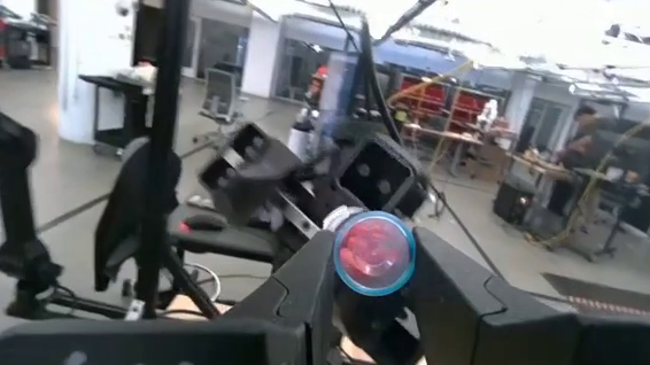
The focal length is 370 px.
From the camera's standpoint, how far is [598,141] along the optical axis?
5.268 m

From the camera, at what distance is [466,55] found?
219.69 inches

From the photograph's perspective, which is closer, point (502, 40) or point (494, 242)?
point (494, 242)

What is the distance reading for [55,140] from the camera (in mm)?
4291

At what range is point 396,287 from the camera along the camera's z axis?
9.8 cm

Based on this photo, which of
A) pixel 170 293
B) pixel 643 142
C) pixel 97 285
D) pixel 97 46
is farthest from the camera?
pixel 643 142

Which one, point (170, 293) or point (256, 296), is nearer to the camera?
point (256, 296)

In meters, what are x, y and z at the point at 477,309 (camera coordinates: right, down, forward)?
(0.026, 0.021, 0.062)

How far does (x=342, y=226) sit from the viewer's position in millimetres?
107

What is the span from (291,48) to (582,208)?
15.861ft

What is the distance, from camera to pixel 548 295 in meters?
3.587

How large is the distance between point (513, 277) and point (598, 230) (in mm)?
2701

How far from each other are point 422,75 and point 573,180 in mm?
2717

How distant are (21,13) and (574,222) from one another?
8310 mm

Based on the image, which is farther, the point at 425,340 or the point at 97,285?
the point at 97,285

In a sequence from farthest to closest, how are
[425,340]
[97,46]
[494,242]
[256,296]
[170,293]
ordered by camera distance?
[494,242] > [97,46] > [170,293] > [425,340] > [256,296]

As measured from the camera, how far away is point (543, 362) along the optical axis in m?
0.045

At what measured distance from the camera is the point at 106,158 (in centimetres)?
413.8

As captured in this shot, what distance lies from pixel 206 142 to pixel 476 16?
3977 millimetres

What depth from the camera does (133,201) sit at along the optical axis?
1654 mm

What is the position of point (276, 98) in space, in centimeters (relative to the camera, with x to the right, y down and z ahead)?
(-72.1, -124.8, 551.1)

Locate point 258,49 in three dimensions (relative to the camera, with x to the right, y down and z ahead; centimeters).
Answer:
(-95.2, -191.3, 536.6)

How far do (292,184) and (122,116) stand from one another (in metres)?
4.775
